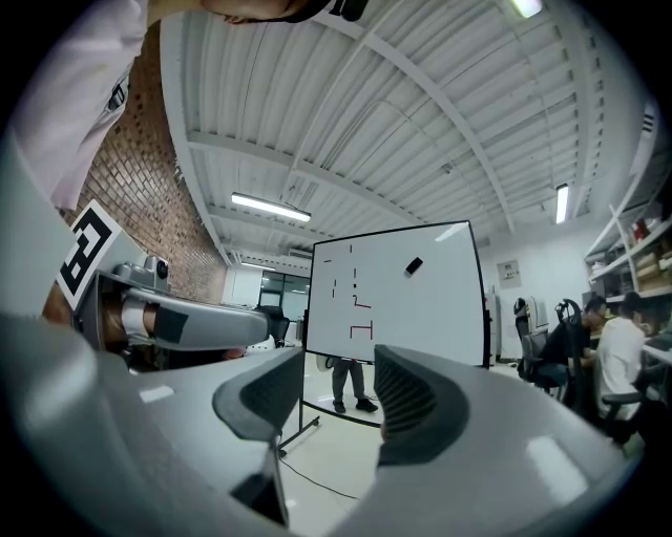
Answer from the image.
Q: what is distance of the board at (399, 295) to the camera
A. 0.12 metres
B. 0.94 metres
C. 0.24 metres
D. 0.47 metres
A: B.
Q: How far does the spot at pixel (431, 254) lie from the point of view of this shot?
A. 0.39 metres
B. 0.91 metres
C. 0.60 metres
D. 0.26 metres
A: B.
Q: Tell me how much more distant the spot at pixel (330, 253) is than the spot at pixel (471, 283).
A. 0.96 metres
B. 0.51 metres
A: B.
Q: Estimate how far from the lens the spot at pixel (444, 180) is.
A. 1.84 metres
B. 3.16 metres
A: A.
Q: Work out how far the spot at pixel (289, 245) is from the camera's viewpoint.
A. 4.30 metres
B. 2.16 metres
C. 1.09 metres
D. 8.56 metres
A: A.
